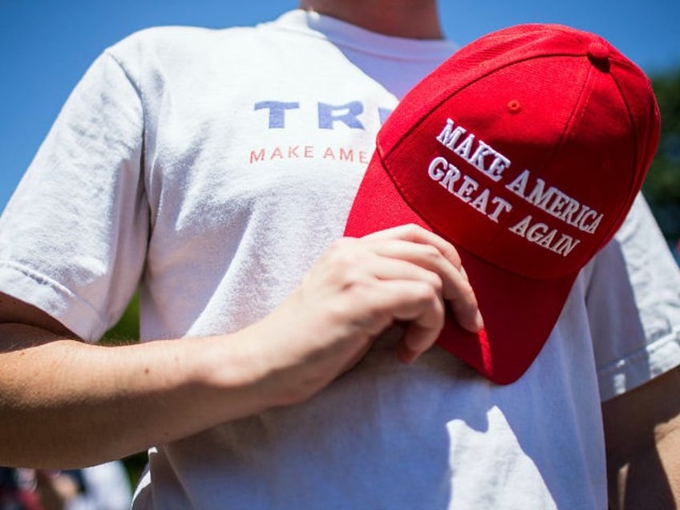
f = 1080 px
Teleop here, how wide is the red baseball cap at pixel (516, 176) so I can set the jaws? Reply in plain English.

Width-wise, the red baseball cap at pixel (516, 176) comes in at 6.8 inches.

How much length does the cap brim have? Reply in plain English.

The longest measurement of the cap brim is around 6.5 inches.

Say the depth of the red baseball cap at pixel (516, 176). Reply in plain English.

The depth at the red baseball cap at pixel (516, 176) is 27.7 inches.

